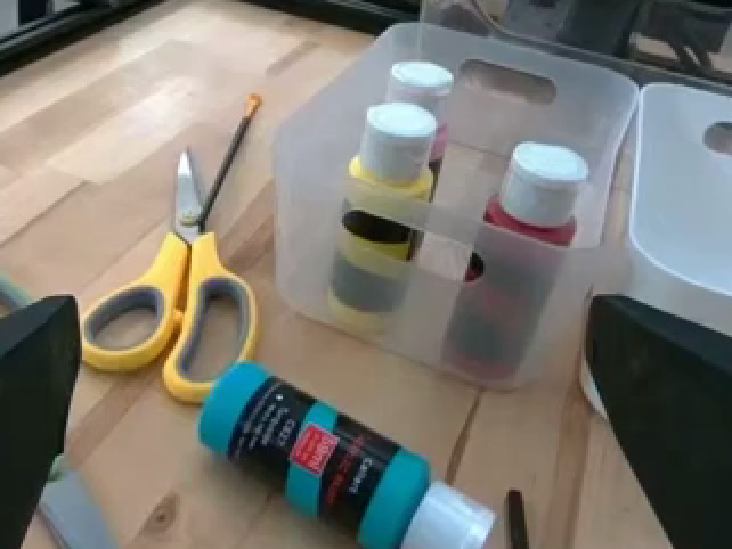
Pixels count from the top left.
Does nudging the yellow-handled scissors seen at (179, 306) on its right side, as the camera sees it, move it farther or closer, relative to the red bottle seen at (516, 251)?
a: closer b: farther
b: farther
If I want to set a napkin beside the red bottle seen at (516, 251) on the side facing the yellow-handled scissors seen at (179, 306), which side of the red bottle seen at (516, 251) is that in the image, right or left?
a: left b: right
a: left
